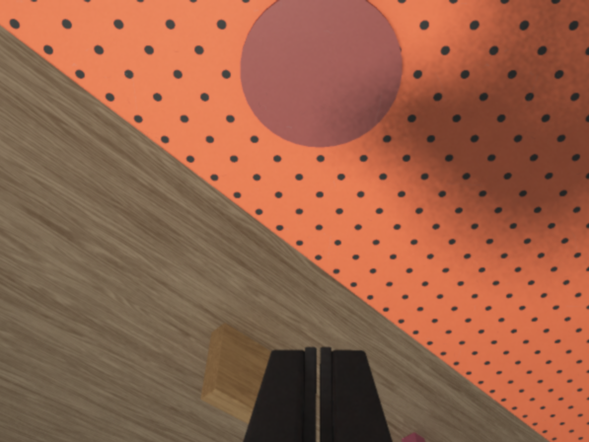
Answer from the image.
Query: Is the coaster @ 321,70 less than 500 mm from the gripper's fingertips?
1) Yes 2) No
Result: 1
Query: In this wrist-cam shot, is the spot at pixel 522,101 on the left or the right side of the fingers?
1) right 2) left
Result: 1
Query: Tell me the distance from the viewpoint to the spot at pixel 328,229.
1) 427 mm 2) 209 mm
Result: 1
Query: If I'm looking through this camera, how far away is the spot at pixel 478,39?
1) 561 mm 2) 337 mm
Result: 2
Query: What's the forward offset of the spot at pixel 522,101 from the fingertips along the tool axis?
1) 185 mm 2) 87 mm 3) 127 mm 4) 270 mm
Result: 4
